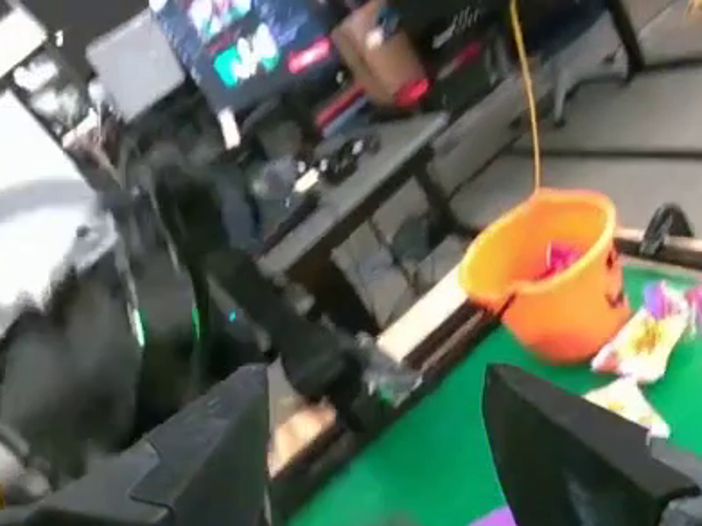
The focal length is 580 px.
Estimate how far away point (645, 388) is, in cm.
55.7
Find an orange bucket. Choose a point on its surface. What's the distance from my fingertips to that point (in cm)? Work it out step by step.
Where the fingertips would meet: at (389, 387), depth ≈ 10.9 cm
Orange bucket: at (562, 313), depth ≈ 57.5 cm
Forward = object depth − fingertip depth = 57.5 − 10.9 = 46.6 cm
Right of the fingertips ≈ 21.6 cm
Down from the fingertips ≈ 0.6 cm
Straight-line distance = √(forward² + right² + down²) = √(46.6² + 21.6² + 0.6²) = 51.4 cm
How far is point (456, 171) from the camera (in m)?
3.439
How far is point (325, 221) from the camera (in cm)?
107.1
